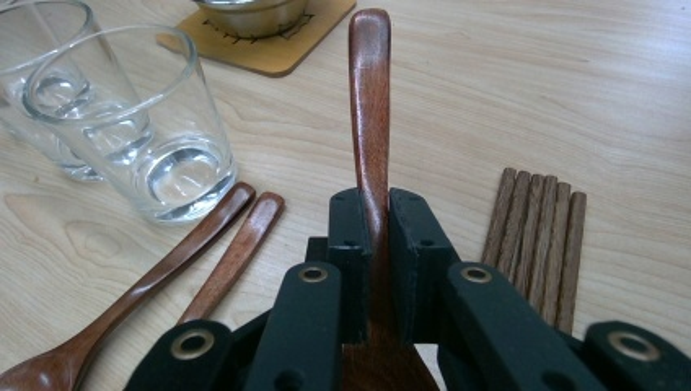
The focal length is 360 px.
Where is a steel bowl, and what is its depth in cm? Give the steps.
Location: (248, 18)
Edge pixels: (209, 18), (299, 18)
Span in the image = 299 - 209 = 90 px
Physical span ~ 7.6 cm
Distance = focal length * physical span / span in the image = 360 * 7.6 / 90 = 30.4 cm
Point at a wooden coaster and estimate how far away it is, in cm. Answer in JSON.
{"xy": [269, 56], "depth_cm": 29.5}
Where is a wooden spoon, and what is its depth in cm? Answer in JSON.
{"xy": [54, 370], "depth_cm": 15.2}
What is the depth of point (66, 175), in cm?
23.6
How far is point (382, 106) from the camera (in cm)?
10.5
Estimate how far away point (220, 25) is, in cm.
30.5
